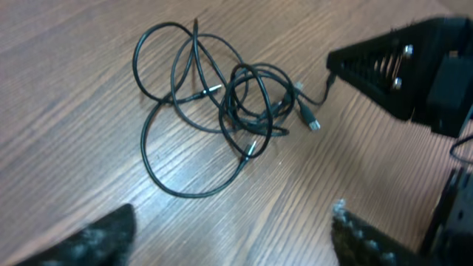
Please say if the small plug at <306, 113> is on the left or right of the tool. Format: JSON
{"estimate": "right"}
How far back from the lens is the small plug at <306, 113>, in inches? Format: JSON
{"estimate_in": 13.9}
